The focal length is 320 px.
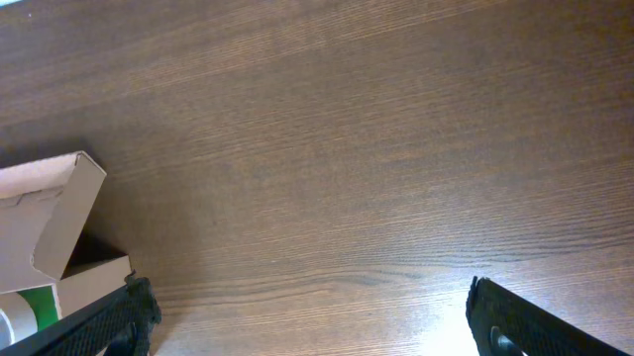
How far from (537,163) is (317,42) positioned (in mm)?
273

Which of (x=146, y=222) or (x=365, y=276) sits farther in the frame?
(x=146, y=222)

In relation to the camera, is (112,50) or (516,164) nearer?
(516,164)

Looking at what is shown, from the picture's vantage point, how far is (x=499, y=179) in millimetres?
344

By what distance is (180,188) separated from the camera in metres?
0.386

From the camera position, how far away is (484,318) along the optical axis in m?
0.086

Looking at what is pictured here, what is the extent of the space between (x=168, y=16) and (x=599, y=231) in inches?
21.16

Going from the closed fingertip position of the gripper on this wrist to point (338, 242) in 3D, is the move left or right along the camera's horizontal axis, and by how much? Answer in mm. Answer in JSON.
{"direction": "right", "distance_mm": 28}

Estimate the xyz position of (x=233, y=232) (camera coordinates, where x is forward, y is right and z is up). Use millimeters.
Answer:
(380, -95, -66)

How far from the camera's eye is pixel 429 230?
0.354 m

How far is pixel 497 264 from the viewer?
0.347 meters

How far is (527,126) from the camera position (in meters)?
0.340

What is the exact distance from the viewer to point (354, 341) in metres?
0.367

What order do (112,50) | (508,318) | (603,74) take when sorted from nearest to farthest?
(508,318), (603,74), (112,50)

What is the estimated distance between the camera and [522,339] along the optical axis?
7.1cm

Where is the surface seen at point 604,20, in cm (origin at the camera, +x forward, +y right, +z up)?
(32.8, 29.8, 16.1)

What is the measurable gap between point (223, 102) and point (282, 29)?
0.355ft

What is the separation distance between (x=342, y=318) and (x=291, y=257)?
91 millimetres

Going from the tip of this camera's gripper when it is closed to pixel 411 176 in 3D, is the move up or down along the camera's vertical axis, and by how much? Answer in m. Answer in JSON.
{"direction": "up", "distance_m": 0.035}

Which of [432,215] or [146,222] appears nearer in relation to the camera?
[432,215]

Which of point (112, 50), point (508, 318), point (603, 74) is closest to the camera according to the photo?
point (508, 318)

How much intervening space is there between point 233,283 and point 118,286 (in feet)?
0.443

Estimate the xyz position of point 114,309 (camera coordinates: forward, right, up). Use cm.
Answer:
(7.5, -4.7, -3.1)

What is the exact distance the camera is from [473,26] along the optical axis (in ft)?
1.124

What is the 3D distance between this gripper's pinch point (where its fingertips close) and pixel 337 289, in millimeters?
290

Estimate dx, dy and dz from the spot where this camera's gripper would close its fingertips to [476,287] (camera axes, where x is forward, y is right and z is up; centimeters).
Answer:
(-0.3, 4.7, 0.3)

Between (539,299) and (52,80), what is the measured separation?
24.78 inches
